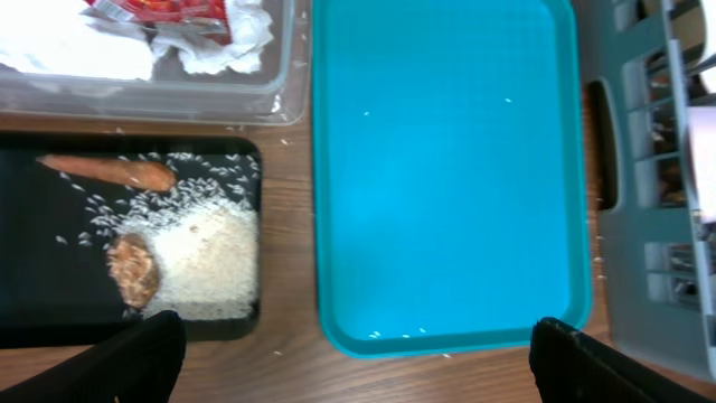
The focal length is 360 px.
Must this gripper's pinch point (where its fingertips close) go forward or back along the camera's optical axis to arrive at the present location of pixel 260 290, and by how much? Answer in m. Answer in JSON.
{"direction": "forward", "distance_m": 0.272}

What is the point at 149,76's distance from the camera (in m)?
0.356

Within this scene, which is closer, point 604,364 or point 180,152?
point 604,364

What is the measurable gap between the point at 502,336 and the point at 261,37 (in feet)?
1.344

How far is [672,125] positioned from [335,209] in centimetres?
33.7

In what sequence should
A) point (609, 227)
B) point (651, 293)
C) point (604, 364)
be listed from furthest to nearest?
point (609, 227) > point (651, 293) > point (604, 364)

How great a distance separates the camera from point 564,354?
8.1 cm

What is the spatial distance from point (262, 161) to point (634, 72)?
397 millimetres

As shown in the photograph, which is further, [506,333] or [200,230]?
[506,333]

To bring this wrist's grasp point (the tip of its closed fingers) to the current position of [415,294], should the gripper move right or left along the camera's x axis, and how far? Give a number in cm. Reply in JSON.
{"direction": "right", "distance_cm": 6.2}

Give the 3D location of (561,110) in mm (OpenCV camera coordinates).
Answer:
(237, -108, 423)

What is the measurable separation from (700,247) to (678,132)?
0.107 meters

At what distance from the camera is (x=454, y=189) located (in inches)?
15.82

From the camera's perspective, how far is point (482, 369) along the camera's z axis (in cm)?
40.2

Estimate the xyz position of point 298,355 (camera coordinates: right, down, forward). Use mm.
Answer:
(-63, 158, 374)

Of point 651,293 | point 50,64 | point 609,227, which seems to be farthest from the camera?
point 609,227

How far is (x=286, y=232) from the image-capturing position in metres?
0.379

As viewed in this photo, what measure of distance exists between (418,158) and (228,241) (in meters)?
0.217

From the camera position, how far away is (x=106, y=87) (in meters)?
0.331

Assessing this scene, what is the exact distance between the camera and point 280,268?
37.6cm

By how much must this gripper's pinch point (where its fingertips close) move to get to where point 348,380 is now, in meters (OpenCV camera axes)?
(-0.010, 0.152, 0.285)

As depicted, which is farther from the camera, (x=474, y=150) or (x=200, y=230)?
(x=474, y=150)

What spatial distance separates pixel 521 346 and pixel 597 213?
0.180m

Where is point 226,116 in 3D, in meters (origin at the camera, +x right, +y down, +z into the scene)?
(-0.135, -0.087, 0.369)

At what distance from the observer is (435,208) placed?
398 millimetres

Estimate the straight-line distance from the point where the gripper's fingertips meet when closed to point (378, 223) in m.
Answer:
0.295

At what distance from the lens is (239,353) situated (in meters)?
0.366
